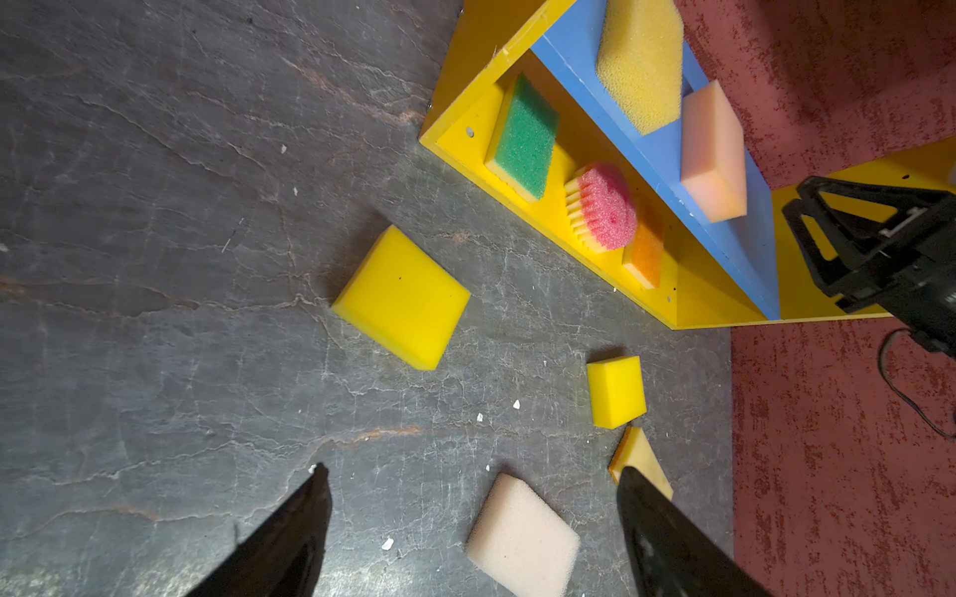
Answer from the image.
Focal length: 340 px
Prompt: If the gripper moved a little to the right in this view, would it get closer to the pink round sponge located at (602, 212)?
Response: yes

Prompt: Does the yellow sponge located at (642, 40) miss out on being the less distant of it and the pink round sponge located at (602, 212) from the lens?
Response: no

